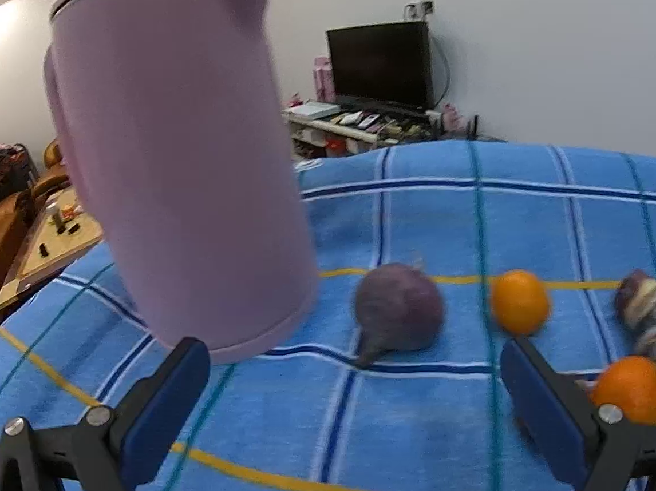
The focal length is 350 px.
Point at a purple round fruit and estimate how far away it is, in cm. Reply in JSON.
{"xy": [399, 307], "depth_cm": 17.0}
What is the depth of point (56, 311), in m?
0.20
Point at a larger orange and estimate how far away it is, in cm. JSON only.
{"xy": [631, 390], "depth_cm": 10.7}
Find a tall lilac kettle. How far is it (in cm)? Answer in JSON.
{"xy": [181, 159], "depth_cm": 14.2}
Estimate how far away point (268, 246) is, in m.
0.19
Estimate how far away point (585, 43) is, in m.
0.94
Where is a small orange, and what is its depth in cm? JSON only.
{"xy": [519, 304], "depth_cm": 18.1}
